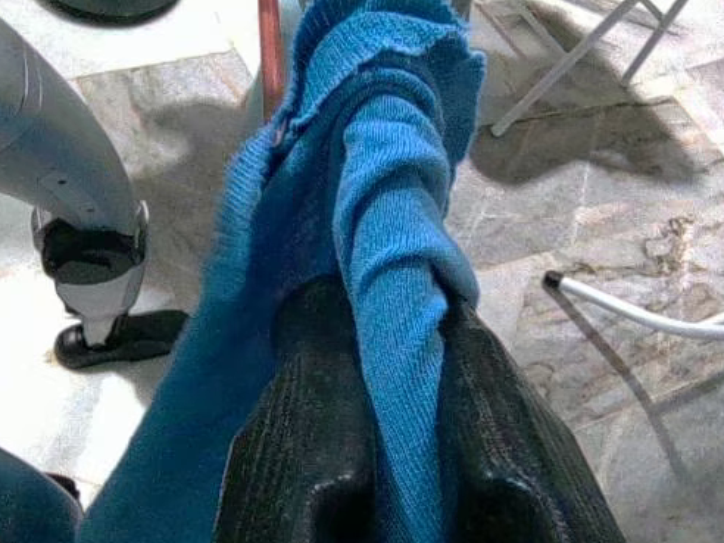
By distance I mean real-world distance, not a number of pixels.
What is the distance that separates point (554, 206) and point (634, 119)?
0.340 meters

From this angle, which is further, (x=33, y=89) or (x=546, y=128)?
(x=546, y=128)

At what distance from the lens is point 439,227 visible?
0.251ft

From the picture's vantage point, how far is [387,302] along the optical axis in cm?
6.8

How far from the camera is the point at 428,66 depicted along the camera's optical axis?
3.63 inches

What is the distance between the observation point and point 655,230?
3.836 ft

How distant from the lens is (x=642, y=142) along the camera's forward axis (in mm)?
1272

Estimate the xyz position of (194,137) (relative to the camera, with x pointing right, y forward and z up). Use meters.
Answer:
(-0.285, 1.014, 0.228)

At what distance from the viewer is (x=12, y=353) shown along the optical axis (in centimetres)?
79.7

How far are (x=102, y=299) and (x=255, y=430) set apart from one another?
581 millimetres

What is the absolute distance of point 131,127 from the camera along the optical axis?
993 millimetres

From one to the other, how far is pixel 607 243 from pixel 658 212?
0.516 ft

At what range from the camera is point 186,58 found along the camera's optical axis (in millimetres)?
1088

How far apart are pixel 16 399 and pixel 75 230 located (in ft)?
1.348

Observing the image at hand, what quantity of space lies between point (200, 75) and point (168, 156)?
19.0 cm

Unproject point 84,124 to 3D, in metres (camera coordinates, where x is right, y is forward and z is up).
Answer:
(-0.193, 0.410, 0.102)

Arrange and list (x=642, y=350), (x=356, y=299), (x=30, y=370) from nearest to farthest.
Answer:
(x=356, y=299) → (x=30, y=370) → (x=642, y=350)

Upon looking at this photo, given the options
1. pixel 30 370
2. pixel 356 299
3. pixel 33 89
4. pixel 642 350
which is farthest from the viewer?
pixel 642 350

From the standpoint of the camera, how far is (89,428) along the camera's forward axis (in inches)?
30.41

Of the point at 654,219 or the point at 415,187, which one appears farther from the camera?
the point at 654,219

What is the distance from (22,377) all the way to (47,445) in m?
0.102

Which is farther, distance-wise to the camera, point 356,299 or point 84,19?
point 84,19

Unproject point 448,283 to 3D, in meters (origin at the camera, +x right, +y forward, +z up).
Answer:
(0.010, 0.074, -0.001)
